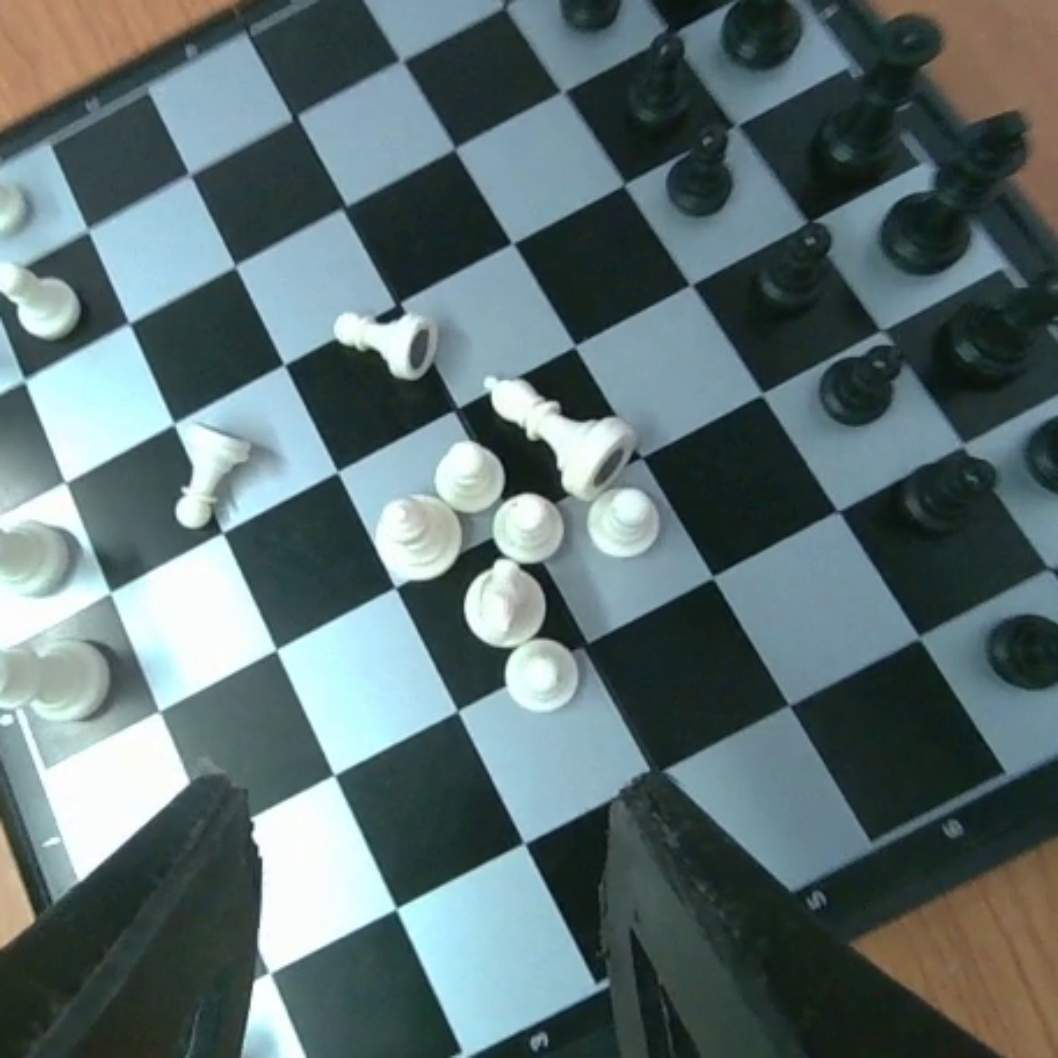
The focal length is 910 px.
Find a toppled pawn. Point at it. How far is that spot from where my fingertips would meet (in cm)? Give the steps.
Where the fingertips would meet: pixel (428, 821), depth ≈ 9.5 cm
Toppled pawn: pixel (1033, 653), depth ≈ 18.2 cm
Ahead = object depth - fingertip depth = 18.2 - 9.5 = 8.7 cm
Right of the fingertips ≈ 12.3 cm
Down from the fingertips ≈ -0.3 cm
Total distance = √(ahead² + right² + down²) = √(8.7² + 12.3² + (-0.3)²) = 15.1 cm
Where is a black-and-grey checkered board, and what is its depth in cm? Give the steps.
Position in the image: (404, 140)
Opposite edges: (94, 639), (1022, 275)
Size in the image = √((1022 - 94)² + (639 - 275)²) = 997 px
Actual size ≈ 23.5 cm
Depth = focal length × actual size / size in the image = 910 × 23.5 / 997 = 21.4 cm
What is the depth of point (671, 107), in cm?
22.2
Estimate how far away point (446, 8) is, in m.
0.245
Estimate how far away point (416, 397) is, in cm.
22.1
